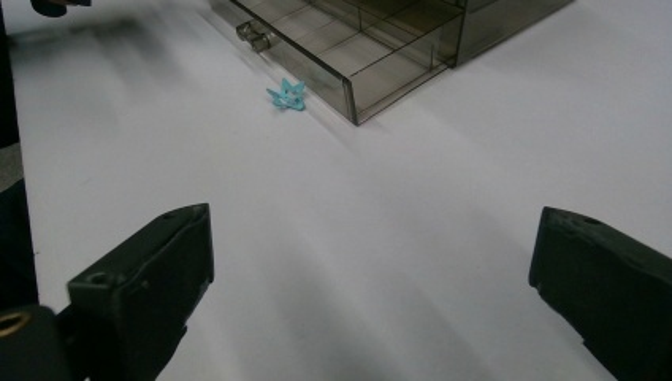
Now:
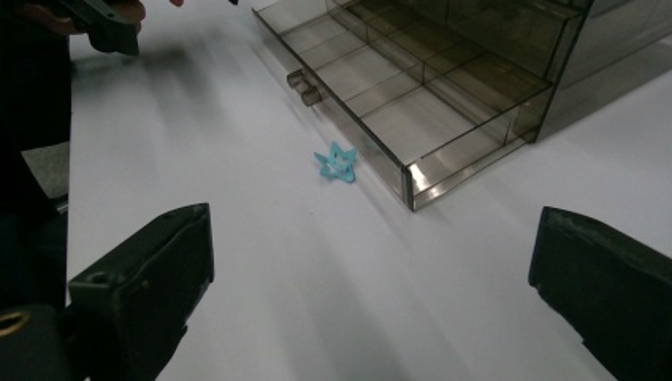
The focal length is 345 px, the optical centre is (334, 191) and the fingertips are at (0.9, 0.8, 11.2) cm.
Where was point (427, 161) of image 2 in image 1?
[366, 82]
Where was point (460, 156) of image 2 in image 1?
[395, 79]
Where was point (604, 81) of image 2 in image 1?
[506, 14]
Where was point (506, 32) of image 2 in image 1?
out of view
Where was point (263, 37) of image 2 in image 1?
[212, 3]
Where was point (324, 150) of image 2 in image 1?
[276, 88]
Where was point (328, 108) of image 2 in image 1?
[276, 56]
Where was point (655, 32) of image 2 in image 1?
out of view
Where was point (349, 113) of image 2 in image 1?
[293, 45]
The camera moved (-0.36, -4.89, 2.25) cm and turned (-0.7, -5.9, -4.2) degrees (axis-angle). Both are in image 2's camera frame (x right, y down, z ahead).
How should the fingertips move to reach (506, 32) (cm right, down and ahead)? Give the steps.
In image 1: out of view, so can't triangulate
Depth ≈ 17.0 cm
Right of the camera = (x - centre x) · depth / focal length = (506 - 334) · 17.0 / 345 = 8.5 cm
Down from the camera = (y - centre y) · depth / focal length = (32 - 191) · 17.0 / 345 = -7.8 cm
Offset = (right, down, depth) - fingertips = (8.5, -7.8, 17.0) - (0.9, 0.8, 11.2) = (7.6, -8.6, 5.8) cm
Between the fingers? no
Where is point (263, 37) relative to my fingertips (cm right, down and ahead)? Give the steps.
In image 1: (212, 3)
Lens distortion: small
Corrected for the turn = (212, 3) rotated by (0.7, 5.9, 4.2) degrees = (264, -4)
Shift in y = -4 - 37 = -41 px
Pixels from centre = -4 - 191 = -195 px
Depth = (focal length · move down - pixels from centre · move ahead) / shift = (345 · (-4.89) - (-195) · 2.25) / (-41) = (-1687.05 - (-438.75)) / (-41) = -1248.3 / (-41) = 30.4 cm
Right of the camera = (x - centre x) · depth / focal length = (263 - 334) · 30.4 / 345 = -6.3 cm
Down from the camera = (y - centre y) · depth / focal length = (37 - 191) · 30.4 / 345 = -13.6 cm
Offset = (right, down, depth) - fingertips = (-6.3, -13.6, 30.4) - (0.9, 0.8, 11.2) = (-7.2, -14.4, 19.2) cm
Between the fingers? no
